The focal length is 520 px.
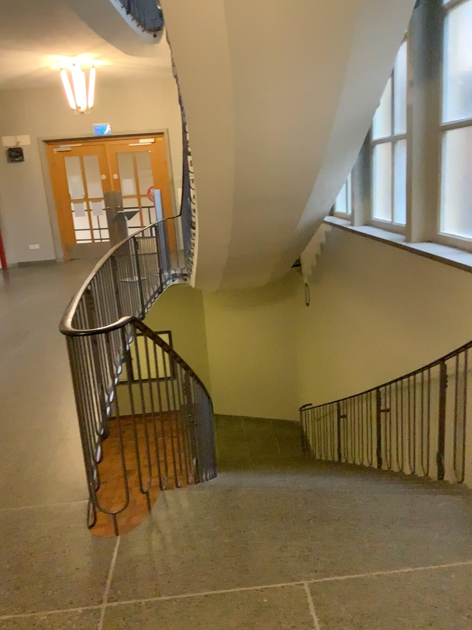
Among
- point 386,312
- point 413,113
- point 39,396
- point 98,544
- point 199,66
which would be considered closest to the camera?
point 98,544

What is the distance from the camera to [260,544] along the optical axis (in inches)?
82.7

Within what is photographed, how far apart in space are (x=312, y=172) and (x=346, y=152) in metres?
0.35

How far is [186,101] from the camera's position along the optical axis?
12.7 feet

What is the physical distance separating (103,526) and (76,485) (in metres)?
0.42

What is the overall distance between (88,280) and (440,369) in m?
2.62

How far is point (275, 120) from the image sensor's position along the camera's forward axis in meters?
3.98

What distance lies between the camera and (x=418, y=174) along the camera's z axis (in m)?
4.27

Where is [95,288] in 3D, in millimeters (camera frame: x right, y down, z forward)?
(-994, -144, 3729)

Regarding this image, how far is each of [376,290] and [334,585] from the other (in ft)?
11.0

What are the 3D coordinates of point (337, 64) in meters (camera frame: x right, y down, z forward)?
(0.68, -1.62, 3.47)

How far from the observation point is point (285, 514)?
89.9 inches

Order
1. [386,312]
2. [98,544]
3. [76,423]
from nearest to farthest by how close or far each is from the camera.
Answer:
[98,544]
[76,423]
[386,312]

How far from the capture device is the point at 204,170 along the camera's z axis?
4527mm

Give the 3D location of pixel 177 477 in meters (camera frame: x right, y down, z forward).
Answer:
(-0.31, 0.91, 2.80)

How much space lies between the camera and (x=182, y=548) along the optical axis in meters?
2.10

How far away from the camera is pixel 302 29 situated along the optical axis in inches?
124

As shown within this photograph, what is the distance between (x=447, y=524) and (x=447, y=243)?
8.56ft

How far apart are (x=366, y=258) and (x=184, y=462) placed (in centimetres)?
285

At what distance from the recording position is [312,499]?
93.2 inches

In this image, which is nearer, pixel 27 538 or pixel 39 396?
pixel 27 538

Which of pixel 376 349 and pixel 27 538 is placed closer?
pixel 27 538

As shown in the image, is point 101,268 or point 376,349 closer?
point 101,268
